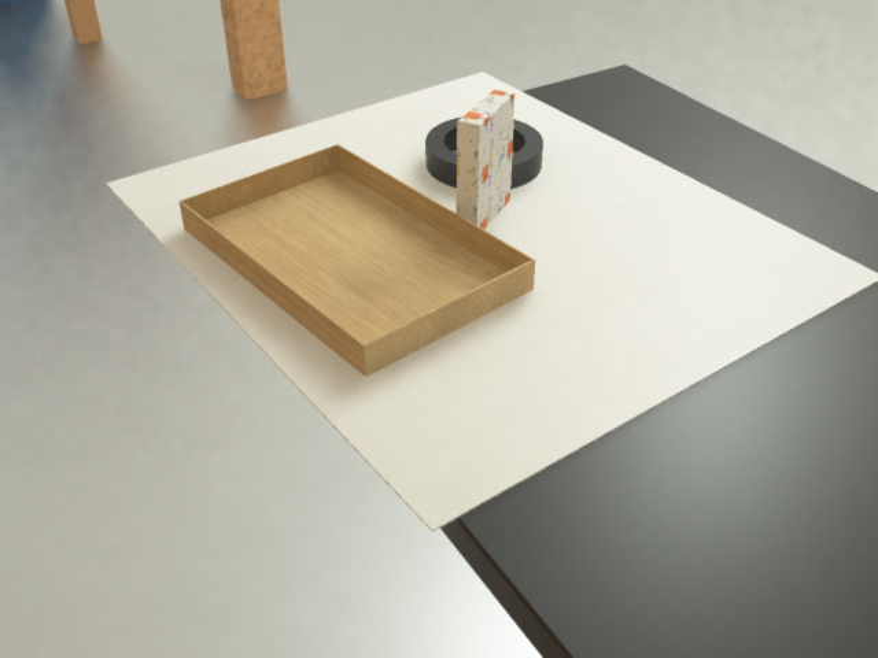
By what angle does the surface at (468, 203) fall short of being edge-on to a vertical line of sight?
0 deg.
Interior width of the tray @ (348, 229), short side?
0.159 meters.
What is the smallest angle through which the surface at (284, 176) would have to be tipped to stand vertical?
0 deg.
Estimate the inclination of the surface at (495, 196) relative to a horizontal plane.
90 deg.
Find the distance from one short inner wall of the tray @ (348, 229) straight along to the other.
0.253 meters.
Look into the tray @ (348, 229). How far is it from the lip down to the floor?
0.026 meters.
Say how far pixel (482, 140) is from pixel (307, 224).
0.170 meters.
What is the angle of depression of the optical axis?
37 deg.
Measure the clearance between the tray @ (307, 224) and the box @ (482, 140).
0.010 meters.
